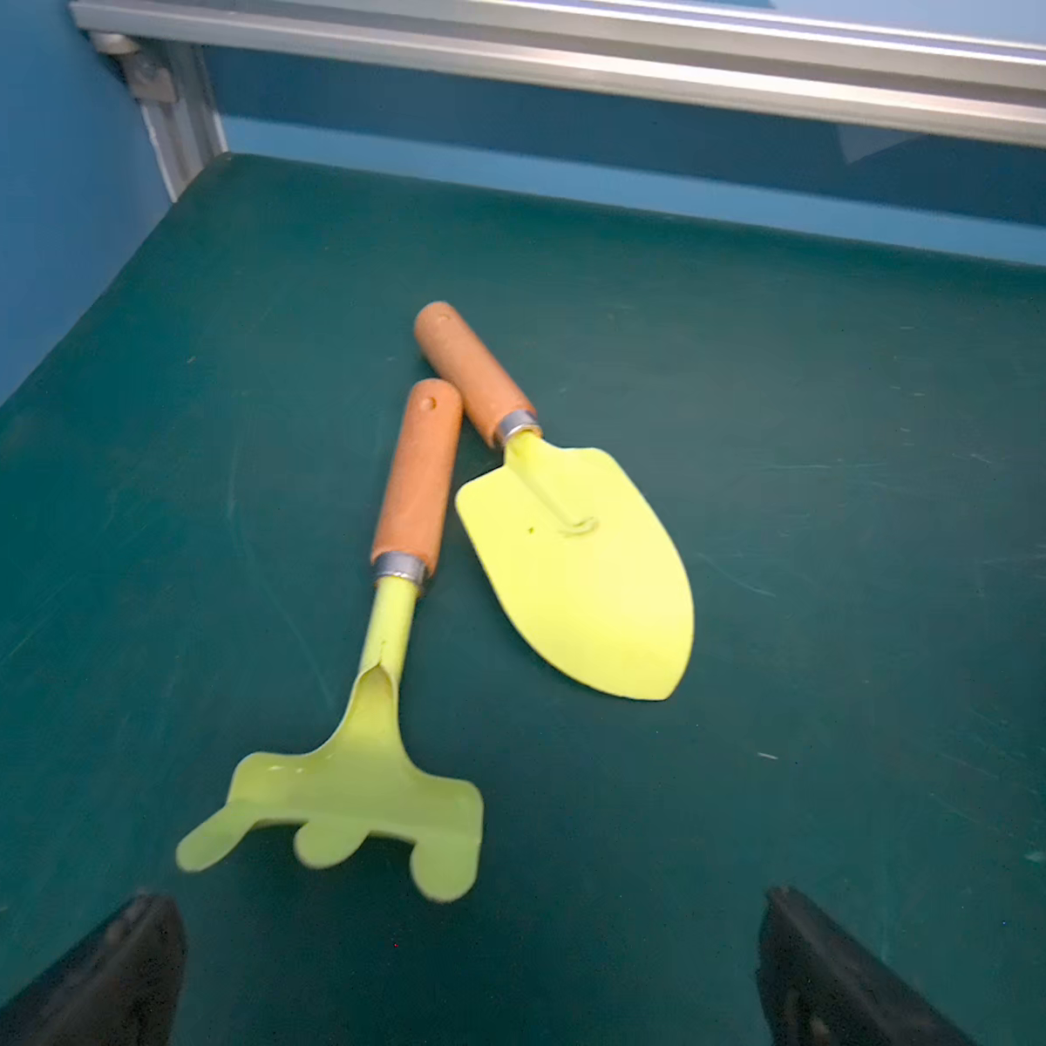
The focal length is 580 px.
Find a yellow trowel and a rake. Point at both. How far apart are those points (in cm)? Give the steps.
Yellow trowel: at (578, 561), depth ≈ 20.1 cm
Rake: at (371, 750), depth ≈ 16.5 cm
Offset across the image ≈ 8.1 cm
Depth offset = 20.1 - 16.5 = 3.6 cm
Straight-line distance = √(offset across the image² + depth offset²) = √(8.1² + 3.6²) = 8.9 cm
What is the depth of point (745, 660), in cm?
19.4
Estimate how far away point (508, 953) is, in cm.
14.9
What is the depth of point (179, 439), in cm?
24.1
